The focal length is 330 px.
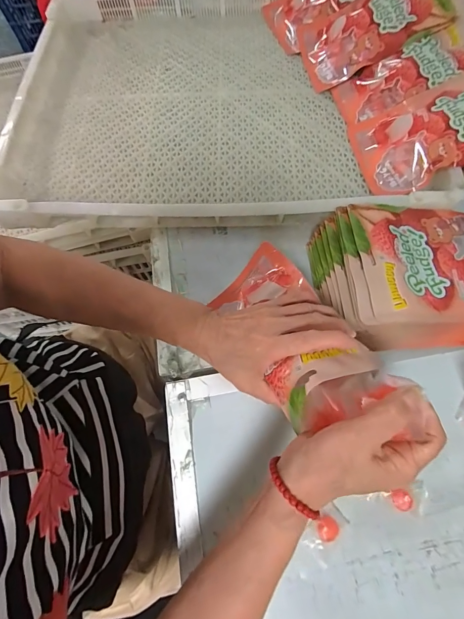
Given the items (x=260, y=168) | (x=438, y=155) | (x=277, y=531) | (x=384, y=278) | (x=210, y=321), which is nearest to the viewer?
(x=277, y=531)

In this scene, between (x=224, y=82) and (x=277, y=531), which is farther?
(x=224, y=82)

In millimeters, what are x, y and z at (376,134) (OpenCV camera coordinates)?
(220, -267, 476)

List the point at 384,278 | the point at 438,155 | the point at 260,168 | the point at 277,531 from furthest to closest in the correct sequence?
the point at 260,168, the point at 438,155, the point at 384,278, the point at 277,531

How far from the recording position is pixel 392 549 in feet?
1.141

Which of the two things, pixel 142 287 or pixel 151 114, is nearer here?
pixel 142 287

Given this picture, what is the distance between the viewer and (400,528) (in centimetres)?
35.2

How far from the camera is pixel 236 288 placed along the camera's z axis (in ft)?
1.417

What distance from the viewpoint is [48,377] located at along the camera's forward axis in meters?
0.343

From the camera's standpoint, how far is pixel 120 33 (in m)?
0.656

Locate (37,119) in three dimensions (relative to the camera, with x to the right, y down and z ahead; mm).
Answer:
(-328, -323, 536)

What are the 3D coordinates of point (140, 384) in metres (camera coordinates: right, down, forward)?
(-0.135, 0.108, 0.495)

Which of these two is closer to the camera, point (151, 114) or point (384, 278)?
point (384, 278)

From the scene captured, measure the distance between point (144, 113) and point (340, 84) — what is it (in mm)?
336

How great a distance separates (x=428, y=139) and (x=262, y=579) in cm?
51.3

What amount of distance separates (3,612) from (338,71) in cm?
72.6

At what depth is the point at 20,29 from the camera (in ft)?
5.208

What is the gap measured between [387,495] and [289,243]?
0.321m

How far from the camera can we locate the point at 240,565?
23.8 cm

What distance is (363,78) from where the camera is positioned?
50.7 centimetres

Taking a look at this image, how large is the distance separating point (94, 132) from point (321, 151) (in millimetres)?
377

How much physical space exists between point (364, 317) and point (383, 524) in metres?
0.215

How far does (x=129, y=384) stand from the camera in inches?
17.45
